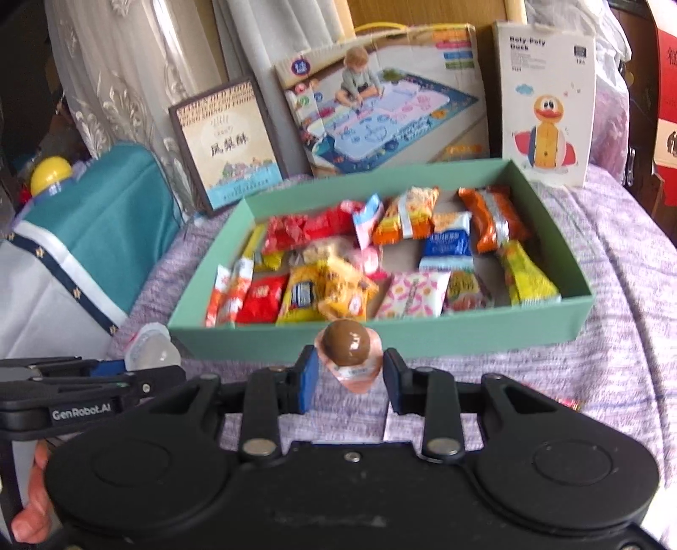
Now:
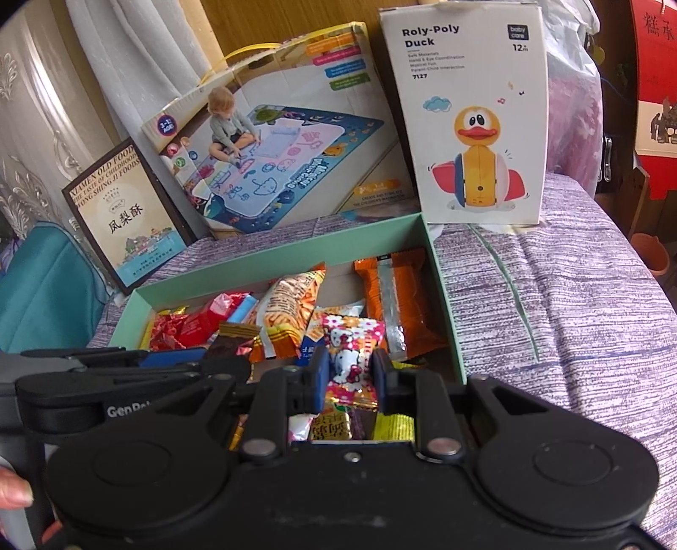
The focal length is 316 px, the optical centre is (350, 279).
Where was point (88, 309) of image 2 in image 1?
[159, 231]
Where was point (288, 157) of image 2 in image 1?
[401, 112]
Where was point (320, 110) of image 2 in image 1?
[434, 81]
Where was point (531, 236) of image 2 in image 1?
[579, 193]
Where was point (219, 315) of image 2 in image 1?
[347, 213]
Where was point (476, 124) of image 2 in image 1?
[548, 107]
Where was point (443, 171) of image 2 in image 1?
[522, 138]
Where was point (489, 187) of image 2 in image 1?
[552, 154]
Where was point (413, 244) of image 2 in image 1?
[502, 183]
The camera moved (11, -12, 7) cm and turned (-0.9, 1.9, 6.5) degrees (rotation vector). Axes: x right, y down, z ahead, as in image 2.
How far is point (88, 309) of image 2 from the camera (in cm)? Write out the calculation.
In image 1: (159, 231)
Lens distortion: too large to triangulate
Depth by eye ~ 45.2 cm
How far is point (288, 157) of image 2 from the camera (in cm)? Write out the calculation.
In image 1: (401, 112)
Lens distortion: too large to triangulate
Depth by eye ~ 35.9 cm
